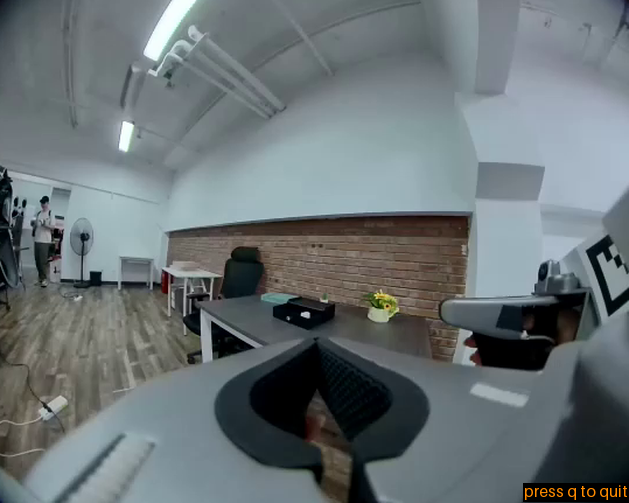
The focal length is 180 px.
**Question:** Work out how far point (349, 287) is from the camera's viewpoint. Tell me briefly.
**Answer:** 4 feet from the camera.

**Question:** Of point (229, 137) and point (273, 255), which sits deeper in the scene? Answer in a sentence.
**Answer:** That would be point (229, 137).

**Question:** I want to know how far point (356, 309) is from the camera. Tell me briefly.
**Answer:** Around 4 feet.

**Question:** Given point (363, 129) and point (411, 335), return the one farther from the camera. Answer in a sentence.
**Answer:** It would be point (363, 129).

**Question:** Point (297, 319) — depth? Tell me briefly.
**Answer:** Around 3 feet.

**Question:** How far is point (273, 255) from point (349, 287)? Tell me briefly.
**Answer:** Roughly 3 feet in a straight line.

